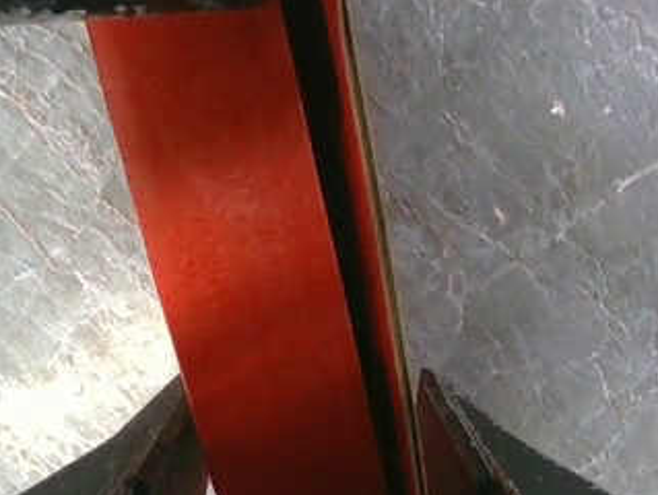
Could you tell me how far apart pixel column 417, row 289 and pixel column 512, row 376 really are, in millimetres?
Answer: 32
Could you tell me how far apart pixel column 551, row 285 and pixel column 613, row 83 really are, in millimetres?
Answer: 47
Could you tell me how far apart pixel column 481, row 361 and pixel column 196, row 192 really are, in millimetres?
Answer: 107
